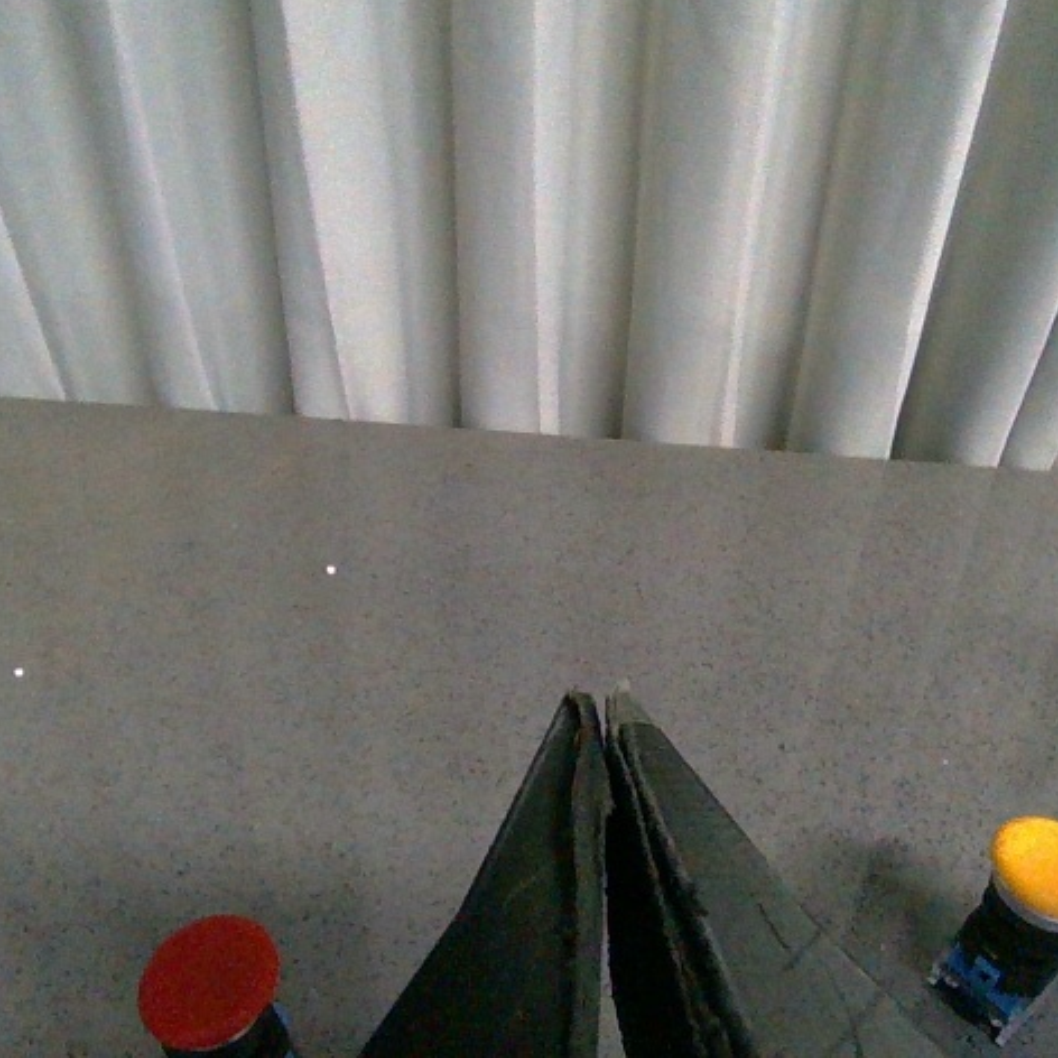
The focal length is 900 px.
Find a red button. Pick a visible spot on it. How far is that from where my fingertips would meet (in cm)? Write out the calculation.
Where the fingertips would meet: pixel (593, 721), depth: about 10.2 cm
Red button: pixel (209, 987), depth: about 23.1 cm
Ahead = object depth - fingertip depth = 23.1 - 10.2 = 12.9 cm
Right of the fingertips: about -8.8 cm
Down from the fingertips: about 9.7 cm
Total distance = sqrt(ahead^2 + right^2 + down^2) = sqrt(12.9^2 + (-8.8)^2 + 9.7^2) = 18.4 cm
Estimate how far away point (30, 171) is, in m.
0.630
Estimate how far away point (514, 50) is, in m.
0.545
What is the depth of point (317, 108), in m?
0.565
